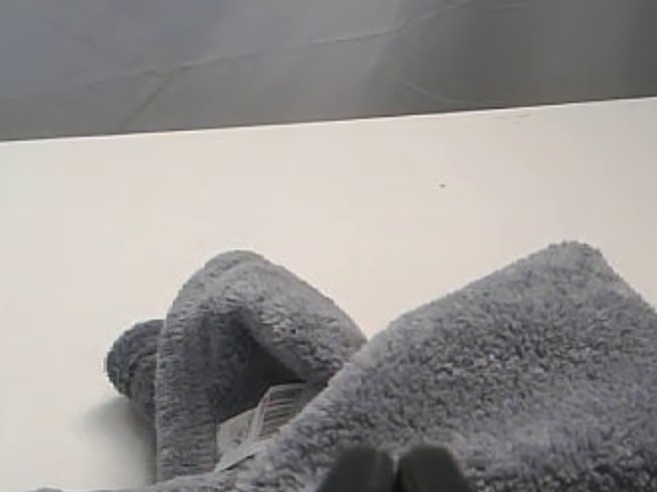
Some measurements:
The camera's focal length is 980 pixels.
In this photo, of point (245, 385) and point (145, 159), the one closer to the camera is point (245, 385).
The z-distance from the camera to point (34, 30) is 39.8 inches.
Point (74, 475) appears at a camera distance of 14.3 inches.
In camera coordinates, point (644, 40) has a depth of 41.8 inches.
